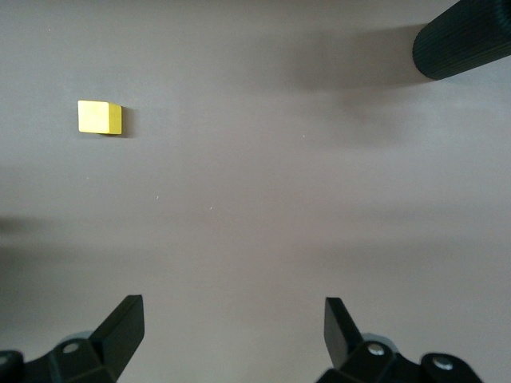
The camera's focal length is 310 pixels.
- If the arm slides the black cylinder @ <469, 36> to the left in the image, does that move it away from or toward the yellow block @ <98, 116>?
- toward
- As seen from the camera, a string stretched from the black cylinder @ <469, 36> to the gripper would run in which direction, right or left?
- left
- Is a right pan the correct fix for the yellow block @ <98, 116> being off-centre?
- no
